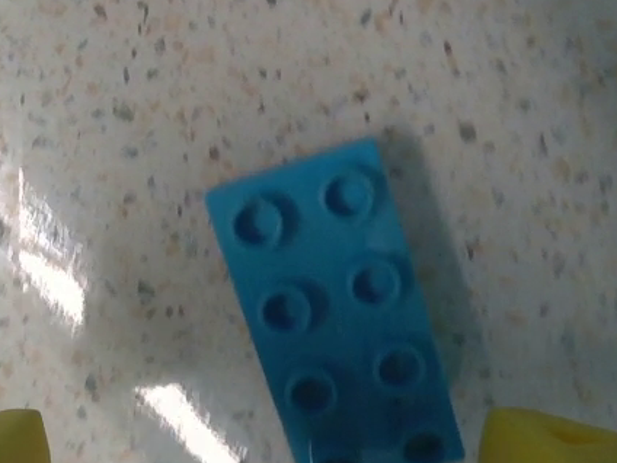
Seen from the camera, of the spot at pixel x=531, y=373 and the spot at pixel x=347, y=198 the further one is the spot at pixel x=531, y=373.
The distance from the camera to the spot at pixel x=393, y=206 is 10 cm.
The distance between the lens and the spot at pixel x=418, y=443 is 11 cm.
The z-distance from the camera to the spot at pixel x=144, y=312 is 12 cm.
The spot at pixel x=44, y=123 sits 11 cm from the camera.
